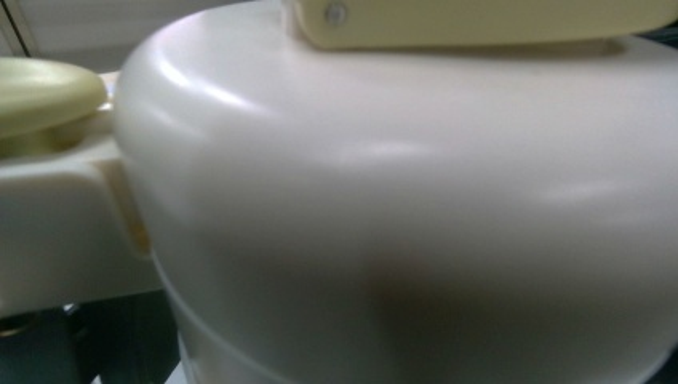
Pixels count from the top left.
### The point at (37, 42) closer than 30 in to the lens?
nope

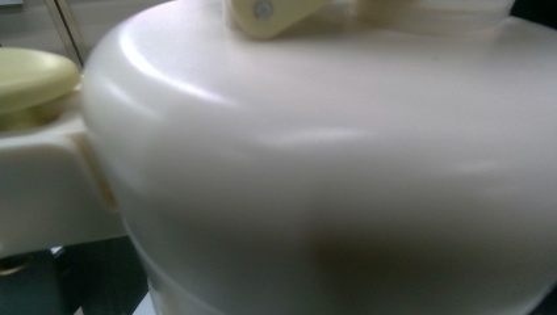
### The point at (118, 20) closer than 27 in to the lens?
nope

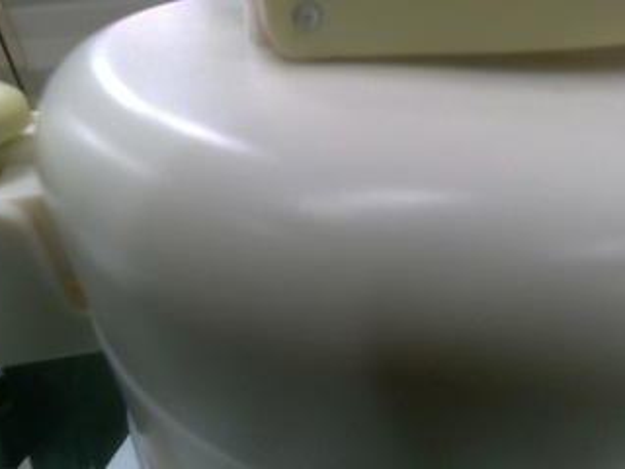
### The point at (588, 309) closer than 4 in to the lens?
yep

